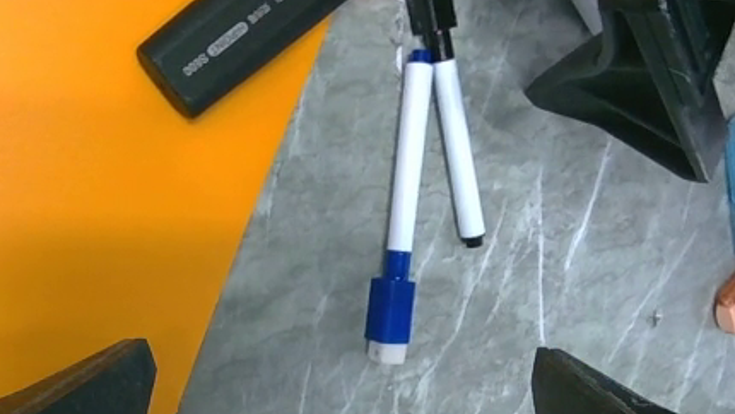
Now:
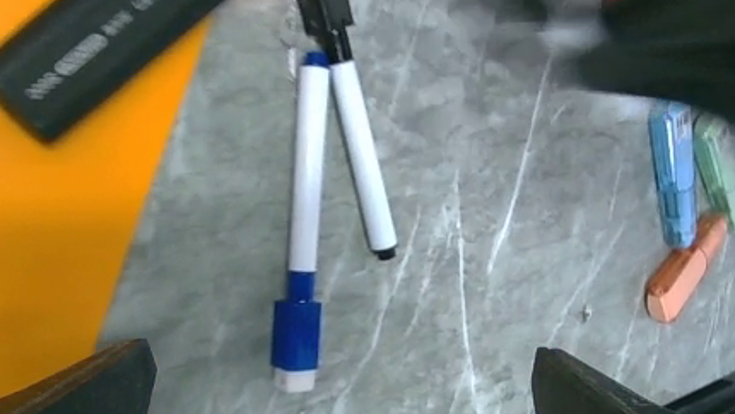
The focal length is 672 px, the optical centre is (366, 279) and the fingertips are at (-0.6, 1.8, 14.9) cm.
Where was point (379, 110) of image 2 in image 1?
[473, 108]
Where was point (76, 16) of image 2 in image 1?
[226, 4]
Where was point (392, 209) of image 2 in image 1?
[481, 200]
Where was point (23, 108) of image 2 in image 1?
[175, 84]
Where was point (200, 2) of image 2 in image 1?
out of view
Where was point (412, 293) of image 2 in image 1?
[495, 283]
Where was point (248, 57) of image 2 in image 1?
[361, 52]
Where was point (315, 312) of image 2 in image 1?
[409, 290]
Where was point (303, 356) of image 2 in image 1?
[396, 331]
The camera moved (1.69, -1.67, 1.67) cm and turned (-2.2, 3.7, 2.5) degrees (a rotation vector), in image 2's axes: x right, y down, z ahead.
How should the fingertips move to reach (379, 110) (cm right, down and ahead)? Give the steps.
Same point in image 1: (473, 108)
Lens distortion: small
Without the rotation = (473, 108) rotated by (2.2, -3.7, -2.5) degrees = (422, 78)
Disparity in x = 422 − 379 = 43 px
Pixels from centre = 422 − 366 = 56 px
Depth = (focal length × move right − pixels from centre × move ahead) / disparity = (672 × 1.69 − 56 × 1.67) / 43 = (1135.68 − 93.52) / 43 = 1042.16 / 43 = 24.2 cm
Right of the camera = (x − centre x) × depth / focal length = (379 − 366) × 24.2 / 672 = 0.5 cm
Down from the camera = (y − centre y) × depth / focal length = (110 − 279) × 24.2 / 672 = -6.1 cm
From the fingertips = (right, down, depth) − fingertips = (0.5, -6.1, 24.2) − (-0.6, 1.8, 14.9) = (1.1, -7.9, 9.3) cm
Between the fingers? no
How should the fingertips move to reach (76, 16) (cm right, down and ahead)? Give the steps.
Same point in image 1: (226, 4)
Lens distortion: small
Without the rotation = (226, 4) rotated by (2.2, -3.7, -2.5) degrees = (164, -24)
Disparity in x = 164 − 76 = 88 px
Pixels from centre = 164 − 366 = -202 px
Depth = (focal length × move right − pixels from centre × move ahead) / disparity = (672 × 1.69 − (-202) × 1.67) / 88 = (1135.68 − (-337.34)) / 88 = 1473.02 / 88 = 16.7 cm
Right of the camera ≈ -7.4 cm
Down from the camera ≈ -6.7 cm
From the fingertips = (right, down, depth) − fingertips = (-7.4, -6.7, 16.7) − (-0.6, 1.8, 14.9) = (-6.8, -8.5, 1.8) cm
Between the fingers? no
